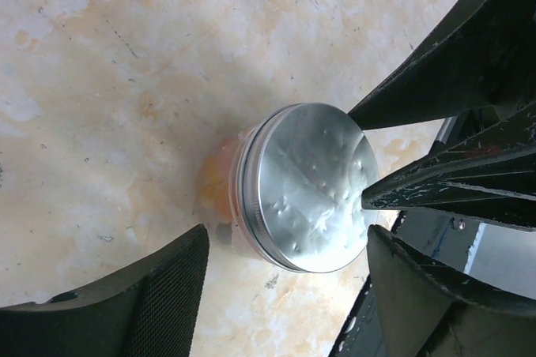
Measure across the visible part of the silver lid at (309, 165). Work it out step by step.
True size ≈ 7.8 cm
Endpoints: (309, 103), (309, 272)
Size in the image = 272 - 103 = 169 px
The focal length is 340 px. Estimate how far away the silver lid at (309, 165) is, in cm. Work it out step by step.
Distance from the camera = focal length * true size / size in the image = 340 * 7.8 / 169 = 15.7 cm
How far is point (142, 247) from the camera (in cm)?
18.1
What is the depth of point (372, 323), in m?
0.283
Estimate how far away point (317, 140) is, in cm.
16.3
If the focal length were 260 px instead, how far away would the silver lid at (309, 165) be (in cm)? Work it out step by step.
Distance from the camera = focal length * true size / size in the image = 260 * 7.8 / 169 = 12.0 cm
